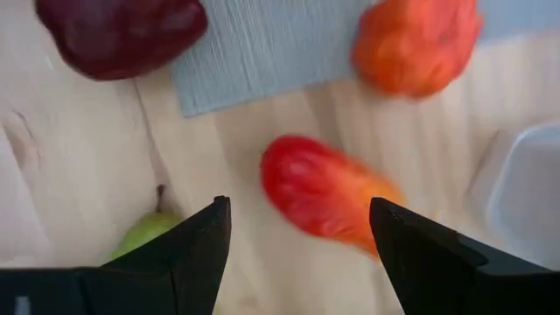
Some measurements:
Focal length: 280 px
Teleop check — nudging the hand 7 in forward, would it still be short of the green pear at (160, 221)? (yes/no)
no
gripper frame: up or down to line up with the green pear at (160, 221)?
down
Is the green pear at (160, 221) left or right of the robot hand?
left
